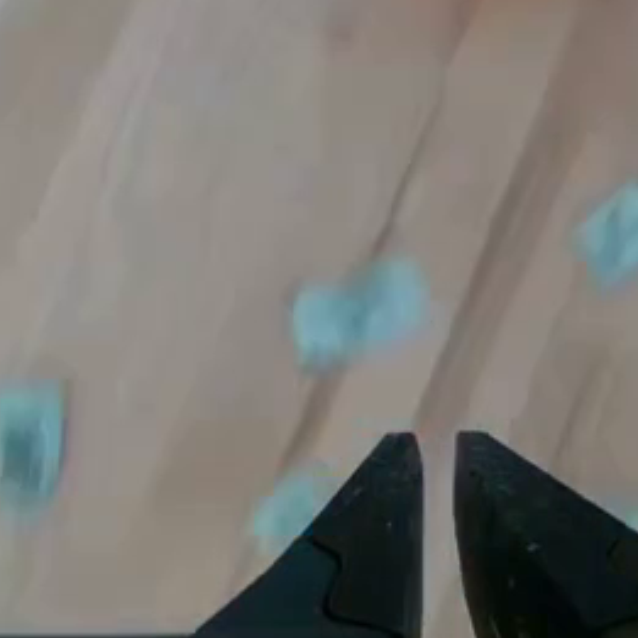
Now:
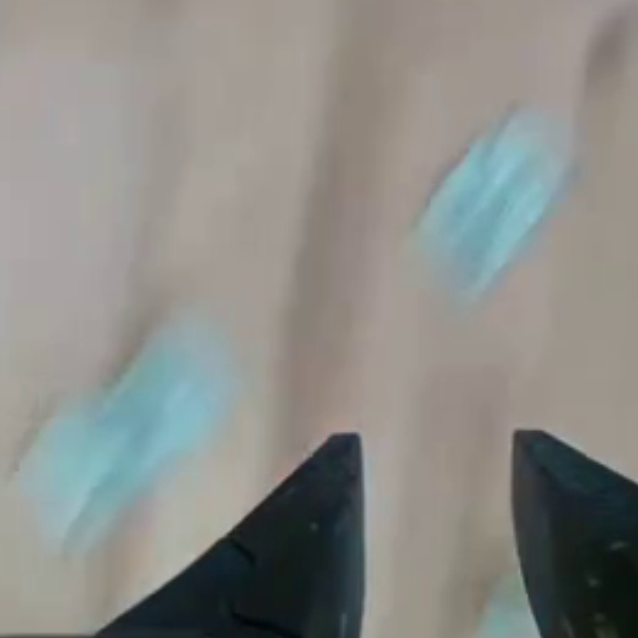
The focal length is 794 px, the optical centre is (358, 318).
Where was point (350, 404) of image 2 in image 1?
[502, 339]
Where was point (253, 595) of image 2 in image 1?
on the gripper
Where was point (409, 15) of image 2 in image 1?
[597, 94]
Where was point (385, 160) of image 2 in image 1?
[561, 183]
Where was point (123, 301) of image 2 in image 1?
[373, 228]
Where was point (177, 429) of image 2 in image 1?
[386, 321]
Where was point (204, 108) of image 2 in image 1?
[453, 120]
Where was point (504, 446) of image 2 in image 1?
[600, 401]
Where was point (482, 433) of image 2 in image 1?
[587, 382]
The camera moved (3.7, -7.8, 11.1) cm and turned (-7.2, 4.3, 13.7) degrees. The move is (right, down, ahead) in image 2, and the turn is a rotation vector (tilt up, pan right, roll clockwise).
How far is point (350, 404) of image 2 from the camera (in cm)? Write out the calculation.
In image 1: (502, 339)
Lens distortion: small
Without the rotation = (502, 339) rotated by (7.2, -4.3, -13.7) degrees = (431, 213)
Parallax in y = 213 - 404 = -191 px
Pixels from centre = 213 - 318 = -105 px
Depth = (focal length × move down - pixels from centre × move ahead) / parallax = (794 × (-7.8) - (-105) × 11.1) / (-191) = (-6193.2 - (-1165.5)) / (-191) = -5027.7 / (-191) = 26.3 cm
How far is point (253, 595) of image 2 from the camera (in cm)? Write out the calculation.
In image 1: it moves with the camera, so can't triangulate
Estimated depth ≈ 6.3 cm
